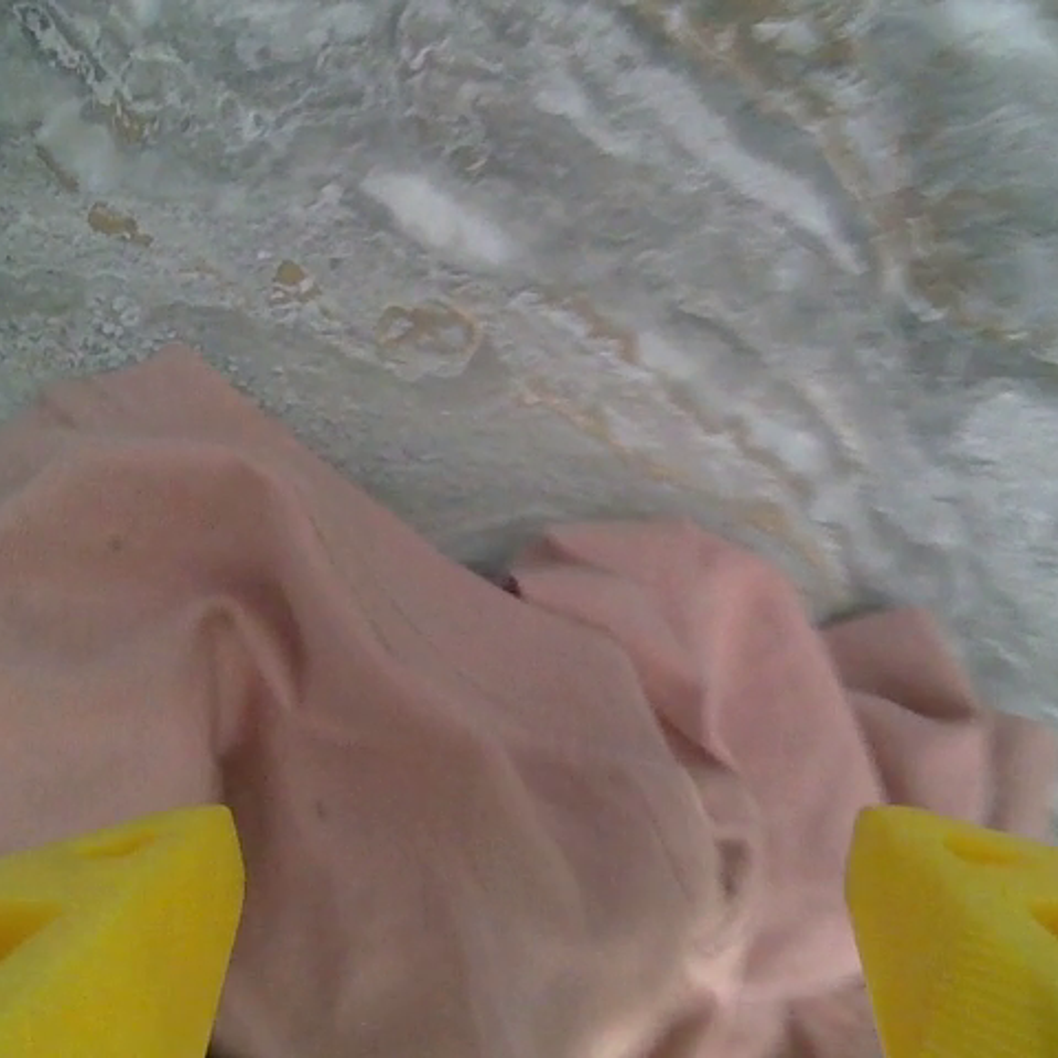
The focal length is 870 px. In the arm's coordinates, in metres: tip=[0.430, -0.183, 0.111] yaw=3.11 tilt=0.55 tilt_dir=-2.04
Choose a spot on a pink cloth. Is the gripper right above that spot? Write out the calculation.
Pink cloth: pixel (560, 732)
Spot straight below the gripper: (432, 719)
Offset right in the picture ≈ 0.011 m
Offset up in the picture ≈ 0.006 m
Picture right, in the arm's axes = (cos(yaw), sin(yaw)) = (cos(3.11), sin(3.11)) = (-1.000, 0.032)
Picture up, in the arm's axes = (-sin(yaw), cos(yaw)) = (-0.032, -1.000)
Move = offset right · picture right + offset up · picture up = 0.011 · (-1.000, 0.032) + 0.006 · (-0.032, -1.000) = (-0.011, -0.006) m
New position = tip + move = (0.430, -0.183) + (-0.011, -0.006) = (0.419, -0.189) m
Distance to move = √((-0.011)² + (-0.006)²) = 0.013 m
Lined up (within 0.02 m)? 0.013 < 0.02, so yes
